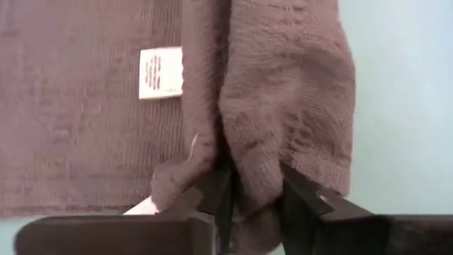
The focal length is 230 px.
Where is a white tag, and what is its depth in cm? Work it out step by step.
Pixel: (161, 71)
Endpoints: (161, 47), (161, 98)
Span in the image = 98 − 47 = 51 px
True span ≈ 2.7 cm
Distance from the camera = focal length × true span ÷ span in the image = 230 × 2.7 ÷ 51 = 12.2 cm
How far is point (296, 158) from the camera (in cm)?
9.4
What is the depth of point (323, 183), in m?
0.09
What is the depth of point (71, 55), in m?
0.12
